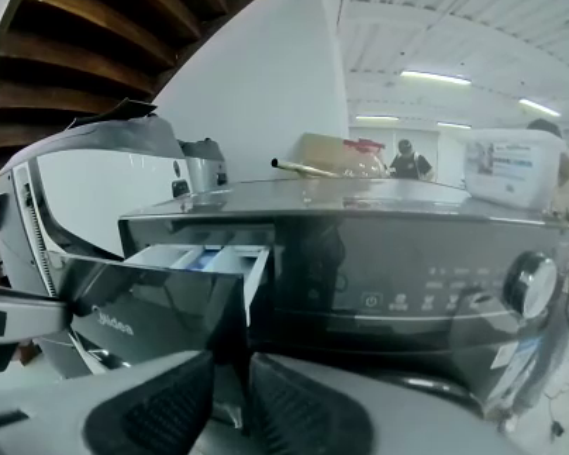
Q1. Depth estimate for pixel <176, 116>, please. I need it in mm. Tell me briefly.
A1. Pixel <176, 116> sits about 1399 millimeters away.

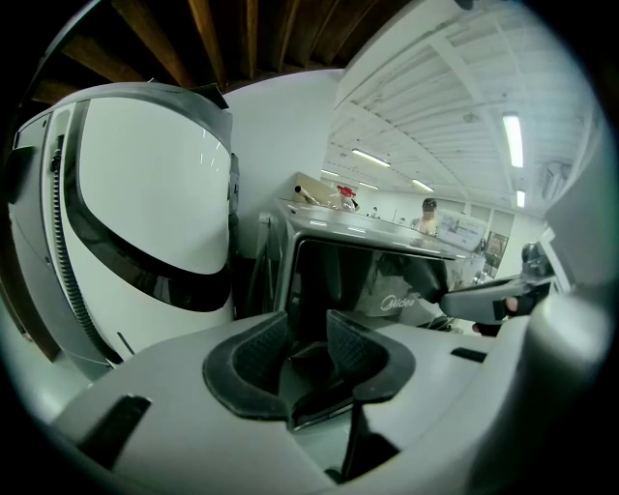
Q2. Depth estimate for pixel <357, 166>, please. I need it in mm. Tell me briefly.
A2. Pixel <357, 166> sits about 4283 millimeters away.

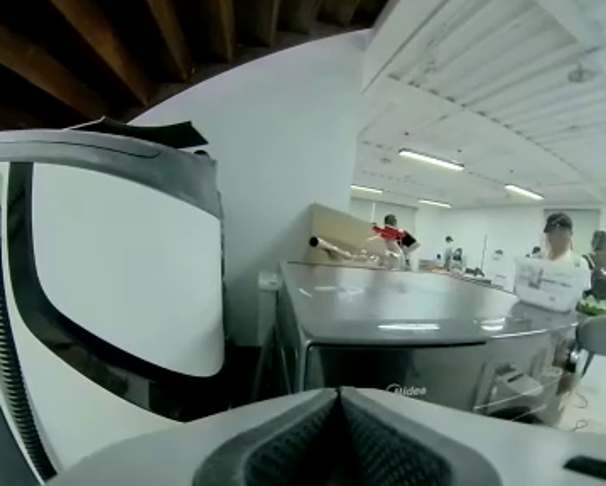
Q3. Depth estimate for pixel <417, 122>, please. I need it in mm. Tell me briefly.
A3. Pixel <417, 122> sits about 3076 millimeters away.

